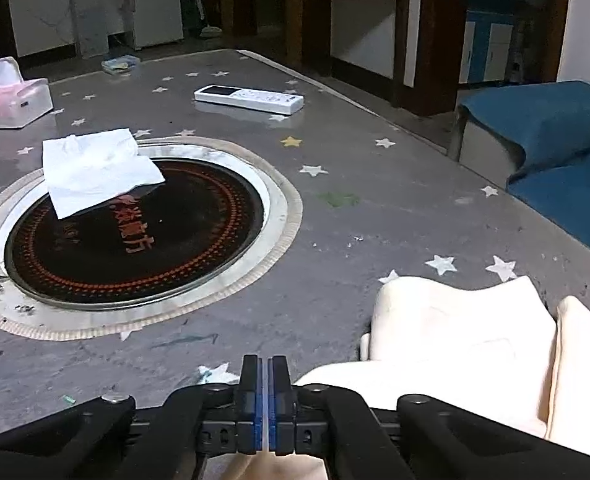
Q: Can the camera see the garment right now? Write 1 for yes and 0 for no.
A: 1
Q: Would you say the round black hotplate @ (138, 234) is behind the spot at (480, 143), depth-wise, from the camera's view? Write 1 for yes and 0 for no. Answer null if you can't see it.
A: 0
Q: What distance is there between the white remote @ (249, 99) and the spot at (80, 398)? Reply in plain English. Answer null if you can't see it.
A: I'd say 18.6 inches.
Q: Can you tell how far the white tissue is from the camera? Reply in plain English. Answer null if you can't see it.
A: The white tissue sits about 18.0 inches away.
